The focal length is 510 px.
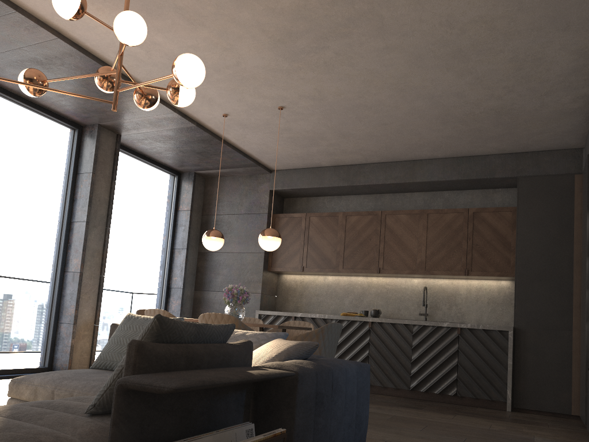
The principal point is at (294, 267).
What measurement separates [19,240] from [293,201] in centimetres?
390

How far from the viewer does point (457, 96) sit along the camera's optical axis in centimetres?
485

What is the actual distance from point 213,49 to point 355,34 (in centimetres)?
122

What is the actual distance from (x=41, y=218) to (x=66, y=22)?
244cm

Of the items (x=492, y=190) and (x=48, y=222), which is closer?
(x=48, y=222)

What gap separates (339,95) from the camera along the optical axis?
500cm

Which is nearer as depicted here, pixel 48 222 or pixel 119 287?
pixel 48 222

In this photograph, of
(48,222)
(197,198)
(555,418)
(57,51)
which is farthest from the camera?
(197,198)

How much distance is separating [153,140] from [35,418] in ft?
17.4

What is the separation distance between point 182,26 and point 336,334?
9.55ft

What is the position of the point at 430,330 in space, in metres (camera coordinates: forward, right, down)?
(6.22, 1.67, 0.76)

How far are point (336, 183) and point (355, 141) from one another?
1.02 metres

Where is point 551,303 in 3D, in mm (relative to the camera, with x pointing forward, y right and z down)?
(5752, 2915, 401)

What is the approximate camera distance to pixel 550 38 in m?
3.81

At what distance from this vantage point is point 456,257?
6.42 meters

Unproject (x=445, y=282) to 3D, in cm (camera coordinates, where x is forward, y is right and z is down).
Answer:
(678, 201, 20)

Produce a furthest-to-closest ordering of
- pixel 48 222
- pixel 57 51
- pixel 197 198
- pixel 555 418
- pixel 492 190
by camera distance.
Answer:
pixel 197 198 > pixel 492 190 > pixel 48 222 > pixel 555 418 > pixel 57 51

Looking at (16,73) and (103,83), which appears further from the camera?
(16,73)

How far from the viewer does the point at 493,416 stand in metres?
5.28

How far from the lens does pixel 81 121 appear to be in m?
6.07

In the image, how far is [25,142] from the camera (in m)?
5.58

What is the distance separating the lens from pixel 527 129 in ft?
17.9

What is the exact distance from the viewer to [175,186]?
7.87 metres
